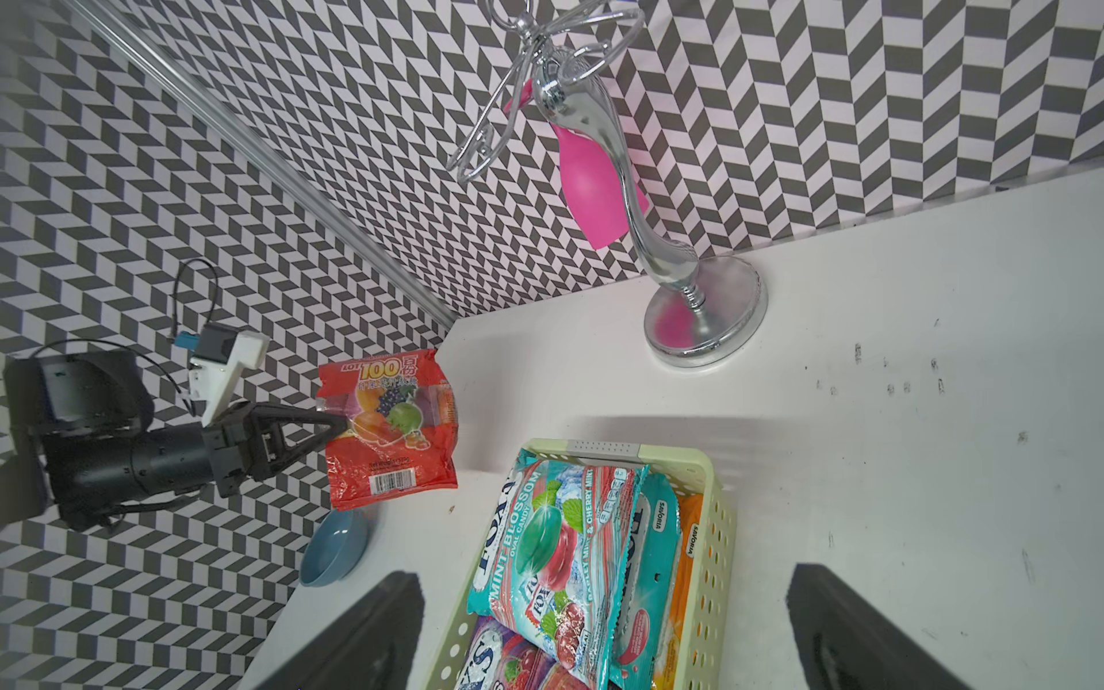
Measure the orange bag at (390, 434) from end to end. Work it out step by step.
Actual size ≈ 16.5 cm
Edges: (379, 356), (399, 495)
Size in pixels = √((399 - 379)² + (495 - 356)²) = 140 px
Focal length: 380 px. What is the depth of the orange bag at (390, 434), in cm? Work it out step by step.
Depth = focal length × actual size / size in pixels = 380 × 16.5 / 140 = 44.8 cm
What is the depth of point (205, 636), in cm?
58.7
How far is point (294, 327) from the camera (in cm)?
69.3
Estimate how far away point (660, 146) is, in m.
0.43
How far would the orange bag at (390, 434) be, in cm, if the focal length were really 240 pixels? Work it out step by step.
Depth = focal length × actual size / size in pixels = 240 × 16.5 / 140 = 28.3 cm
